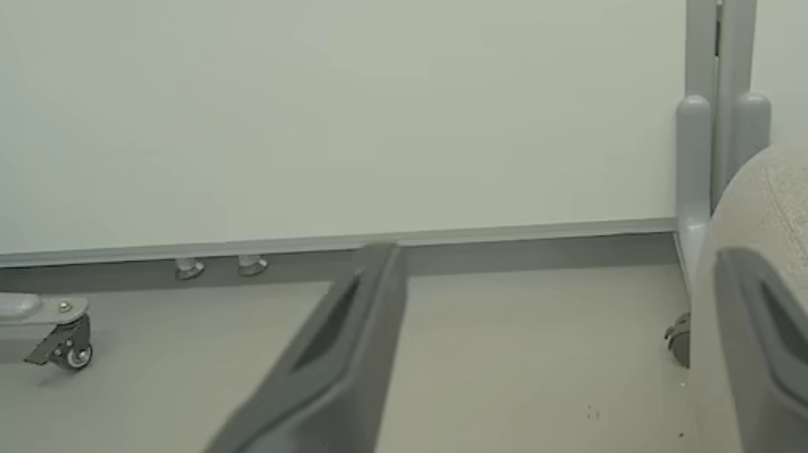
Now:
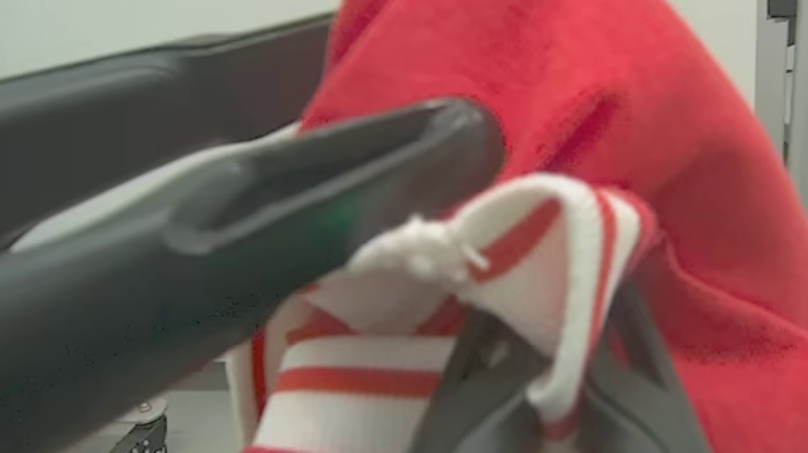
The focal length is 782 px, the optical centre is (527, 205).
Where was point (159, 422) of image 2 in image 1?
[81, 321]
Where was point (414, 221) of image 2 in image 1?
moved
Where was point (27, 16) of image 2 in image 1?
out of view
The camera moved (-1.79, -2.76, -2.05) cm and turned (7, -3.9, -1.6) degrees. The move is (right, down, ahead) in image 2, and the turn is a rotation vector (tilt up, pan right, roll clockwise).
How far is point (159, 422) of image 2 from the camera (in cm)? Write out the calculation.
In image 1: (81, 321)
Lens distortion: small
Without the rotation = (81, 321) rotated by (-7, 3.9, 1.6) degrees = (135, 403)
Disparity in x = 135 - 159 = -24 px
Pixels from centre = 135 - 527 = -392 px
Depth = (focal length × move right - pixels from centre × move ahead) / disparity = (782 × (-1.79) - (-392) × (-2.05)) / (-24) = (-1399.78 - 803.6) / (-24) = -2203.38 / (-24) = 91.8 cm
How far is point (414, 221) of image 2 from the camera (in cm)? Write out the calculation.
In image 1: it moved, so can't triangulate
Depth by eye ≈ 8.6 cm
